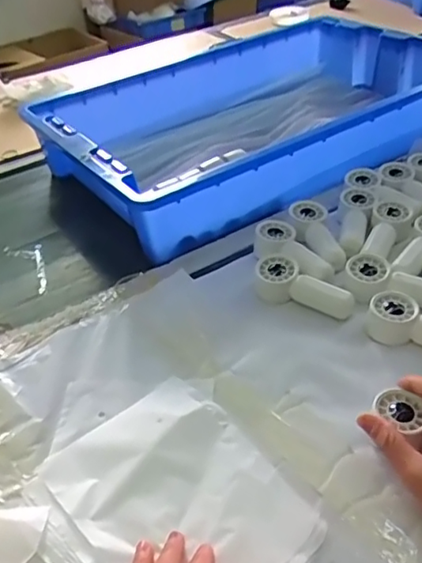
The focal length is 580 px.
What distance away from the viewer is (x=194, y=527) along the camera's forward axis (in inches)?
16.92

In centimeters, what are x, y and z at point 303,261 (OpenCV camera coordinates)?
(10.2, -2.2, 63.7)

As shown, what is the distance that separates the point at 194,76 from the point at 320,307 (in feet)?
2.03

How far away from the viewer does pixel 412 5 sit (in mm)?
1492

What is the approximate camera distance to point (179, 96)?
3.426 feet

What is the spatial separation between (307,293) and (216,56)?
62.7 cm

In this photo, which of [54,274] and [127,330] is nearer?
[127,330]

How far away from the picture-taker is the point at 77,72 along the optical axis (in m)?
1.41

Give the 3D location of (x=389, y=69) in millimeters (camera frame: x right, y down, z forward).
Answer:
(323, -383, 1047)

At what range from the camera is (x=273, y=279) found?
620 mm

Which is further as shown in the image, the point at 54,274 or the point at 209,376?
the point at 54,274

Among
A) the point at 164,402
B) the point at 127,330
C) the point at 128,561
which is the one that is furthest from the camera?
the point at 127,330

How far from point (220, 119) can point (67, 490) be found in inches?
29.98

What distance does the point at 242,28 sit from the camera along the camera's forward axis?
154.8 cm

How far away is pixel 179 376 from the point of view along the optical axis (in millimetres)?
549

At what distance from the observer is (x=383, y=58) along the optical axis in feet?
3.43

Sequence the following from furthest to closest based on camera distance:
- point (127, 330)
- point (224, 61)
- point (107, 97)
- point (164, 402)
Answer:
point (224, 61) → point (107, 97) → point (127, 330) → point (164, 402)

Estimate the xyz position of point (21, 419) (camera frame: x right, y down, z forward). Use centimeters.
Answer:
(-17.4, 12.7, 53.2)

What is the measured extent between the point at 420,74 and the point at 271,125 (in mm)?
263

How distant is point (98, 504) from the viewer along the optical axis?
44.8 cm

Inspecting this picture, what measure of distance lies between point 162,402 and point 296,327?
0.17 metres

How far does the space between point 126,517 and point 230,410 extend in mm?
128

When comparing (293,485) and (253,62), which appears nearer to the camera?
(293,485)
